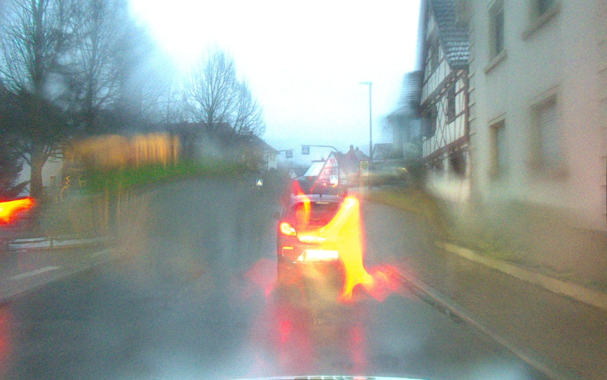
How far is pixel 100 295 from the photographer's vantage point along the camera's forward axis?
7509 millimetres

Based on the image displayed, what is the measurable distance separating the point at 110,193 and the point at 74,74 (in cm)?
1116

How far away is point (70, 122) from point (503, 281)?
13.3m

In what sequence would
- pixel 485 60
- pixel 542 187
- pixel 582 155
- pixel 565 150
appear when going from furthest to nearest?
1. pixel 485 60
2. pixel 542 187
3. pixel 565 150
4. pixel 582 155

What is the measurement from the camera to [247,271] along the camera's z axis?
8434mm

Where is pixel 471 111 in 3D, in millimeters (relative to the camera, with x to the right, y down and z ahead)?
(4503, -1973, 14110)

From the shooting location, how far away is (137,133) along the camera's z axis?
24173 millimetres

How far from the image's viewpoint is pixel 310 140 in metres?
53.3

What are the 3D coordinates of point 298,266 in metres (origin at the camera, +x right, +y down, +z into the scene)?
(-0.16, 1.26, 8.48)

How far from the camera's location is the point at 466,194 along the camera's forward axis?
51.4 feet

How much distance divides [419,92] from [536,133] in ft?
43.6

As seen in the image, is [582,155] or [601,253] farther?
[582,155]

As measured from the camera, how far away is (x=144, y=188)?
3094 cm

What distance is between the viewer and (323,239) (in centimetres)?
860

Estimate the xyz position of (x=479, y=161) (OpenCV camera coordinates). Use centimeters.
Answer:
(446, -64, 1334)

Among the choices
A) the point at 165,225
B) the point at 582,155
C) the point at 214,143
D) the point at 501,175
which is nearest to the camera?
the point at 582,155

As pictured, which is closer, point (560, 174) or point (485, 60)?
point (560, 174)

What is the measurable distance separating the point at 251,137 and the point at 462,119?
24.7 metres

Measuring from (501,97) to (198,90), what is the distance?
30.5 meters

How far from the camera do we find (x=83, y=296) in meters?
7.35

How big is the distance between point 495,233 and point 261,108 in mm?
29123

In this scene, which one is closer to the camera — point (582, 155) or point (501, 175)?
point (582, 155)

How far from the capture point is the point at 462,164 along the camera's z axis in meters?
15.8
